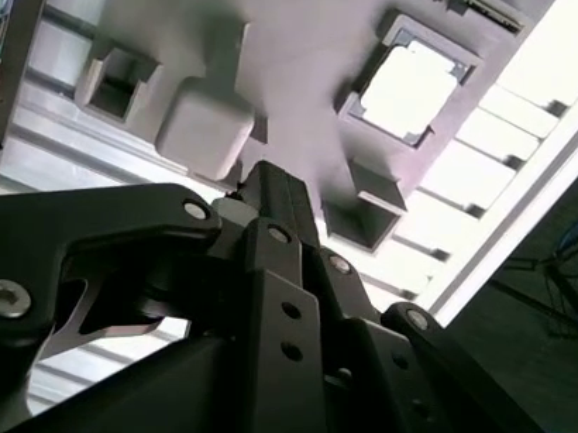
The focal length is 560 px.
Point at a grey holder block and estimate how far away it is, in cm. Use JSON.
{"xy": [117, 75], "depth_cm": 31.8}
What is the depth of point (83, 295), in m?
0.10
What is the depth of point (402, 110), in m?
0.32
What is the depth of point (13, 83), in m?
0.32
